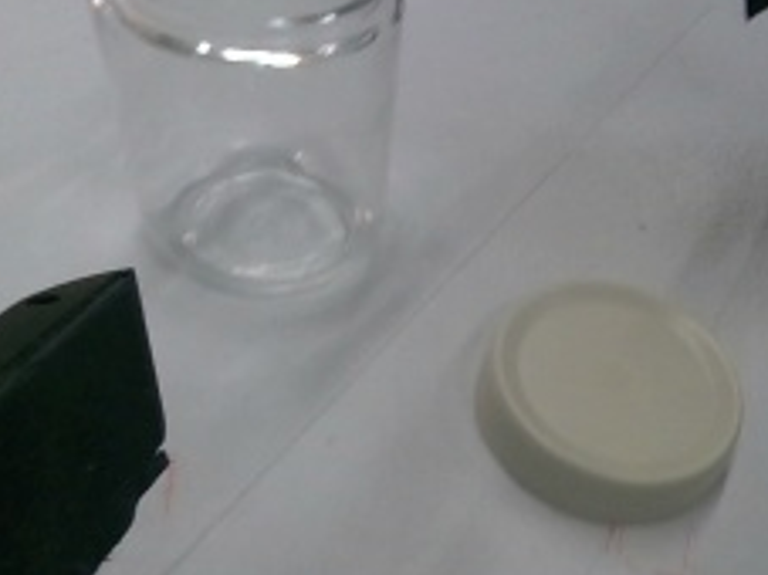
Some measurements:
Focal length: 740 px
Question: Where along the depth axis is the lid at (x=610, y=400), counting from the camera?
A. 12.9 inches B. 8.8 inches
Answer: B

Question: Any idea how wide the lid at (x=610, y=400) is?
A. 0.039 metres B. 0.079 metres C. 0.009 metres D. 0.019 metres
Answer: B

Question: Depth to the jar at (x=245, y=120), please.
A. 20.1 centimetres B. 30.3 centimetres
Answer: A

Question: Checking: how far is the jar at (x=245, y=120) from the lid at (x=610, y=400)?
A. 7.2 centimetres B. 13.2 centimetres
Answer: B

